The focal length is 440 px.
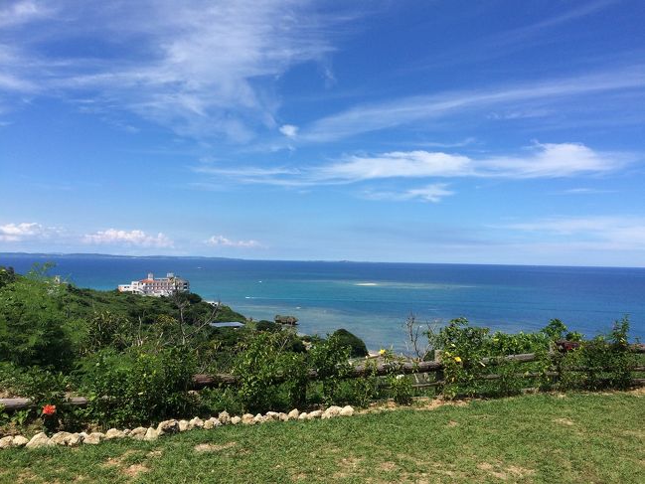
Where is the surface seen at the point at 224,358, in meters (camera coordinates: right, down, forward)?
(-4.16, 4.93, 18.68)

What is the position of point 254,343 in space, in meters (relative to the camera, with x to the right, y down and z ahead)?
(-1.23, 1.85, 8.02)

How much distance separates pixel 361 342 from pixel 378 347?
11.6 feet

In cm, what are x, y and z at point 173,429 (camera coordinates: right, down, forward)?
(-223, 282, 662)

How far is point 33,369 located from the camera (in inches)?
262

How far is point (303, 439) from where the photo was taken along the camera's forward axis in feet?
21.1

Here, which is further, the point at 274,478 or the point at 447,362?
the point at 447,362

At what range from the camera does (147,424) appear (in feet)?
22.7

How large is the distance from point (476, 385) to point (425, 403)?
1283 mm

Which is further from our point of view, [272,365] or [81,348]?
[81,348]

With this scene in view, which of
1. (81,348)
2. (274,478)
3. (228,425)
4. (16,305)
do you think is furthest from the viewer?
(81,348)

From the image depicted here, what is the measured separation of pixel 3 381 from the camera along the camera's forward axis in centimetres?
807

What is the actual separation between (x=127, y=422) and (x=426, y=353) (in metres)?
7.52

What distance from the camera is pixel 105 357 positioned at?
7.55m

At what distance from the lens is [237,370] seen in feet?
25.5

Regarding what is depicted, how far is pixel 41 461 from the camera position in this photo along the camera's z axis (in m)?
5.49

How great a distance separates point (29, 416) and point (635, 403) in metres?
10.6

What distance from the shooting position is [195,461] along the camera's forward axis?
220 inches

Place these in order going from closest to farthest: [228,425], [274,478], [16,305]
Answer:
[274,478], [228,425], [16,305]

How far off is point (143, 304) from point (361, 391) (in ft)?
150

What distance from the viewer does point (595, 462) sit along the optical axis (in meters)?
5.81

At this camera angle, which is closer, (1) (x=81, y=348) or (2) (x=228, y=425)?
(2) (x=228, y=425)

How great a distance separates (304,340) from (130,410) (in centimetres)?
3650
